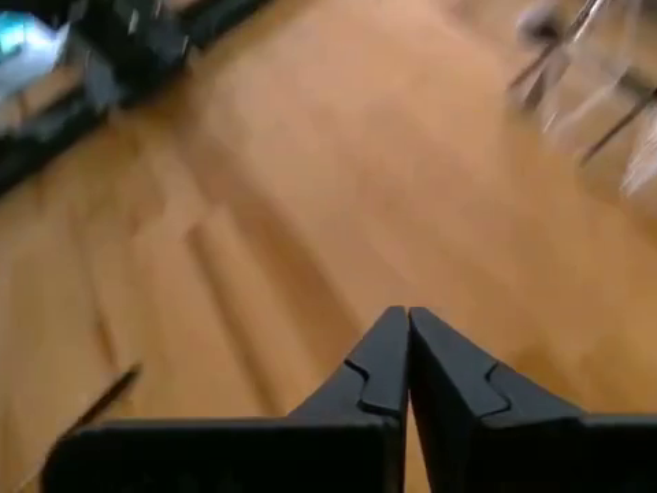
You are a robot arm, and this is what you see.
Based on this photo, what's the distance between the spot at x=338, y=30 and the spot at x=138, y=304?
A) 32.2 cm
B) 63.0 cm

A

Give the depth of the spot at x=121, y=81 relative to the camera.
A) 29.4 cm
B) 16.8 cm
C) 90.1 cm
D) 51.4 cm

D

Is the spot at x=138, y=304 in front of the spot at x=338, y=30, as seen from the camera?
A) No
B) Yes

B

From the camera's point of view, is the spot at x=66, y=416 more than 90 cm away?
A) No
B) Yes

A

